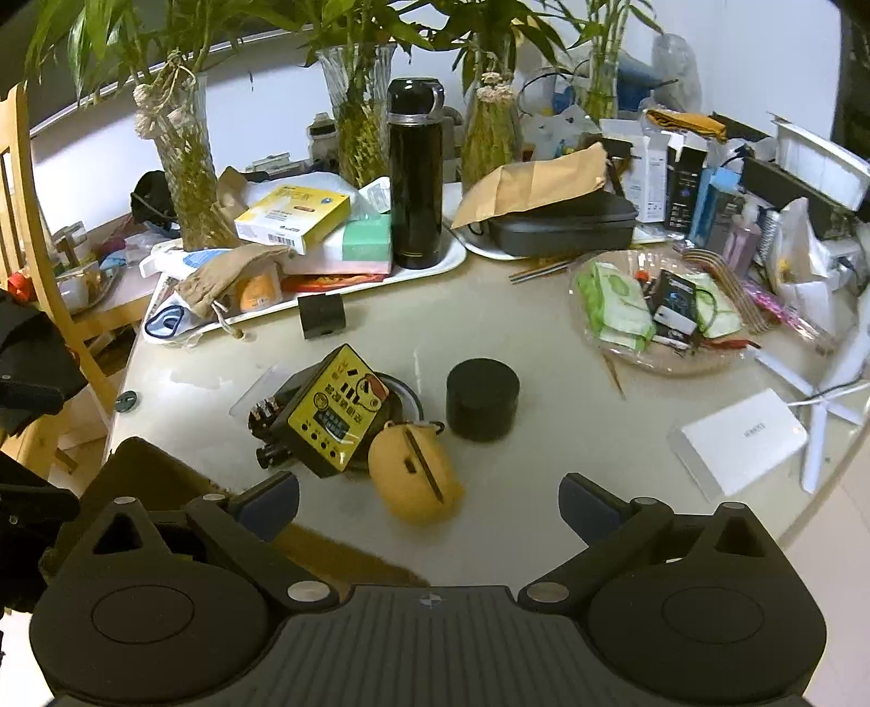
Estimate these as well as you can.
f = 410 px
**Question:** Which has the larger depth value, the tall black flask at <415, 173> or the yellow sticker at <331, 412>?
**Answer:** Between the tall black flask at <415, 173> and the yellow sticker at <331, 412>, the object deeper in the scene is the tall black flask.

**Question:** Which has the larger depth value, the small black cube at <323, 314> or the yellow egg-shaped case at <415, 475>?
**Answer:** Between the small black cube at <323, 314> and the yellow egg-shaped case at <415, 475>, the object deeper in the scene is the small black cube.

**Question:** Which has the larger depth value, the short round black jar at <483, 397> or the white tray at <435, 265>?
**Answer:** Between the short round black jar at <483, 397> and the white tray at <435, 265>, the object deeper in the scene is the white tray.

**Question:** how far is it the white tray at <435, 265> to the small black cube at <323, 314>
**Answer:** The distance separating the white tray at <435, 265> and the small black cube at <323, 314> is roughly 18.0 centimeters.

